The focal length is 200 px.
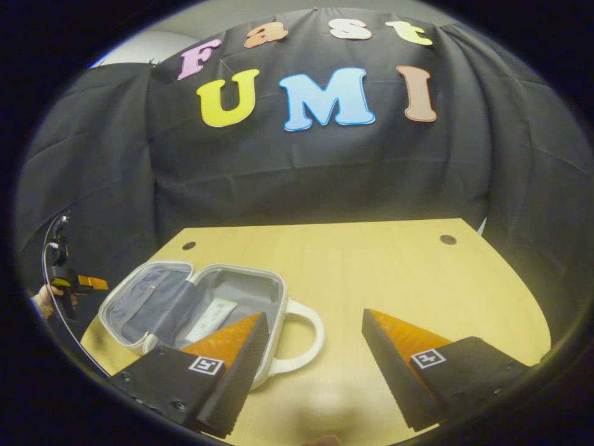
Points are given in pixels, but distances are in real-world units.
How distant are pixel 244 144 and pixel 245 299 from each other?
0.725 m

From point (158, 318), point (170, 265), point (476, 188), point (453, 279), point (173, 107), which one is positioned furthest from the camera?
point (173, 107)

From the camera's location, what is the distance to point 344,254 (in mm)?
518

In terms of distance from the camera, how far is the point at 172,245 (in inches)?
27.49

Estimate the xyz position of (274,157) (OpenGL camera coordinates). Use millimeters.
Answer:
(-100, 316, -808)

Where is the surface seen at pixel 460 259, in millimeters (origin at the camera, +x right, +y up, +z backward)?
(445, -111, -401)

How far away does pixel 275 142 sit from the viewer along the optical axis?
779 millimetres

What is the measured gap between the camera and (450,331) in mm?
230

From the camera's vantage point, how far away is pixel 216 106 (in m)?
0.745

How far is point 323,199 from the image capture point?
83.5 centimetres

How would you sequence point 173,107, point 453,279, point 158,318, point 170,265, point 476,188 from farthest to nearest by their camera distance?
point 173,107 > point 476,188 > point 170,265 > point 453,279 > point 158,318

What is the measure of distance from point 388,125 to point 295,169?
0.442m

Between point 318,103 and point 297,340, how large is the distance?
0.876 meters

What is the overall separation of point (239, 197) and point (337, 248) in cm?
57.2

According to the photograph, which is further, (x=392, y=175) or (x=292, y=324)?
(x=392, y=175)

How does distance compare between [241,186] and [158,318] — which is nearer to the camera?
[158,318]

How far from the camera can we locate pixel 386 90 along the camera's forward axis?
0.566 meters

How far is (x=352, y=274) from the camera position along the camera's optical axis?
44.3 centimetres

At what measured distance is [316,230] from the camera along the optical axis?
668 mm

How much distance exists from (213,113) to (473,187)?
4.172ft

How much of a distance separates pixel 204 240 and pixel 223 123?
0.604 m

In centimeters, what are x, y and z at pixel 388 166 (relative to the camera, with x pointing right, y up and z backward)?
(36.4, 25.8, -70.8)

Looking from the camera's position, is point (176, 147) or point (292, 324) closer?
point (292, 324)
